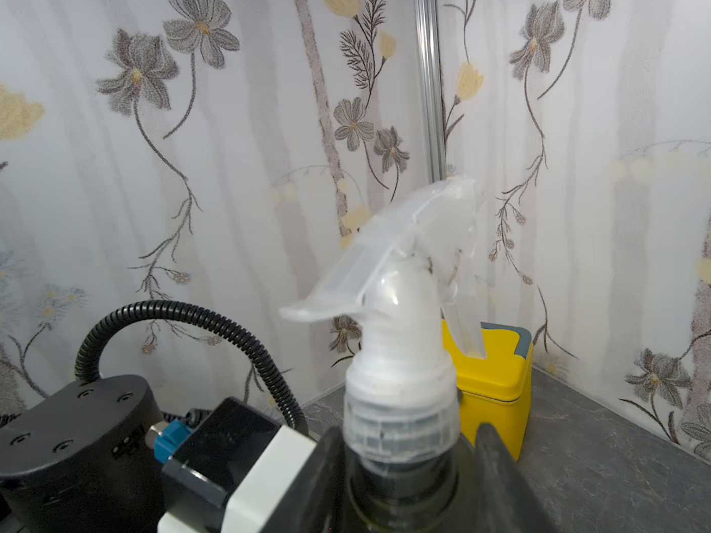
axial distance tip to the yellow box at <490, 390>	12.0 in
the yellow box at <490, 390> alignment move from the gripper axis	4.8 in right / 11.9 in down
